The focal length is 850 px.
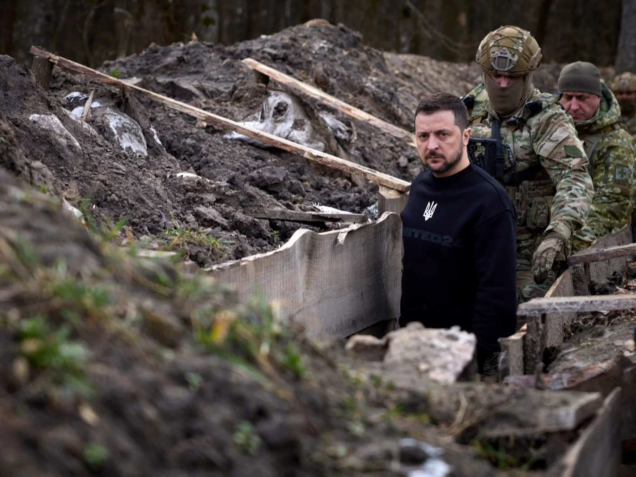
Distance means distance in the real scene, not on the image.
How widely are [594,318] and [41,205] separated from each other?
4.08m

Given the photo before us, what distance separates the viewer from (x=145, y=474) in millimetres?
2094

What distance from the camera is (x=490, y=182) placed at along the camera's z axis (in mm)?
4801

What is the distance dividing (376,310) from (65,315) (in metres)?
3.33

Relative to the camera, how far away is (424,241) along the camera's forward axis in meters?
4.87

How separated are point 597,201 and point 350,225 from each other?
3.18m

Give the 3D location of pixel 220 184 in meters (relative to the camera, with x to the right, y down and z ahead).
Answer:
(-0.64, -0.35, 5.59)

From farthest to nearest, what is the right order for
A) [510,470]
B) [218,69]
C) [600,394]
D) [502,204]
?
[218,69] > [502,204] > [600,394] > [510,470]

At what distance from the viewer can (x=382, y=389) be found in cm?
292

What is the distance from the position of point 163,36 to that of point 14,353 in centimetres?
1197

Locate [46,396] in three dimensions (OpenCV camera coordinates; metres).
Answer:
(-0.67, 0.39, 2.09)

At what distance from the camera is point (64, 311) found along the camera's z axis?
2.33 meters

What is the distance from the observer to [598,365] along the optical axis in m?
3.82

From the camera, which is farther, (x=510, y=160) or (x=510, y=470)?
(x=510, y=160)

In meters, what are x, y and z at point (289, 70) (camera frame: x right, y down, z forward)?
(-0.31, -1.81, 9.15)

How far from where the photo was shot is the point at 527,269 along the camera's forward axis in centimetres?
606

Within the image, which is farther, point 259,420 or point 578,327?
point 578,327

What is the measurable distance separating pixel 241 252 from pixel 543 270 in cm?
195

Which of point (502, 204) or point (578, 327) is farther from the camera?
point (578, 327)

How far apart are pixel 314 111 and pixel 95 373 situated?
5.77 metres

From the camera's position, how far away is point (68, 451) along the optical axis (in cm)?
202

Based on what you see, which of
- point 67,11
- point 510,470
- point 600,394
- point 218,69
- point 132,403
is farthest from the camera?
point 67,11

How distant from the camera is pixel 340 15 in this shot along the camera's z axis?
15469mm
